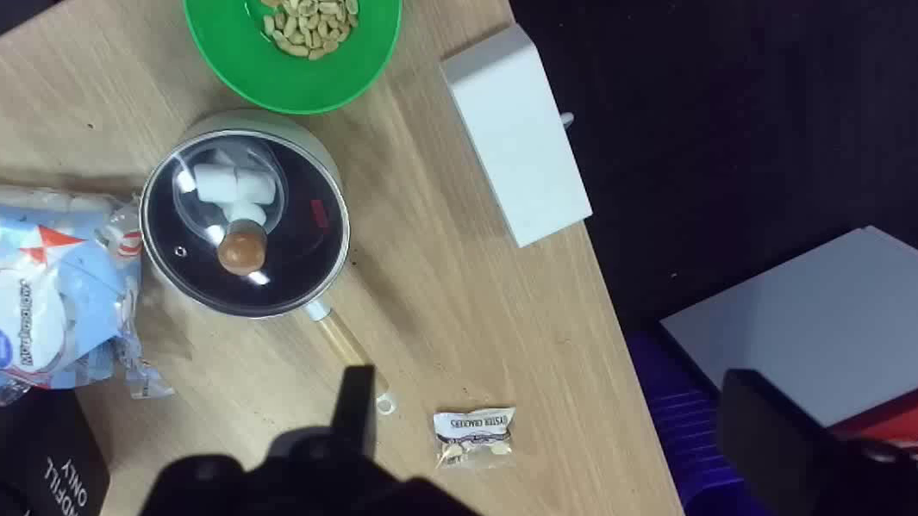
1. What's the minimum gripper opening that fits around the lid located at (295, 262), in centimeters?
Around 16 cm
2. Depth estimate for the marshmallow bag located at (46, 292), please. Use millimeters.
Around 535 mm
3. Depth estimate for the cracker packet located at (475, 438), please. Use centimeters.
Around 79 cm
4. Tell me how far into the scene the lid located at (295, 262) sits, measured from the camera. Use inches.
Around 21 in
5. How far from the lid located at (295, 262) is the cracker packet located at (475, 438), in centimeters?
Around 36 cm
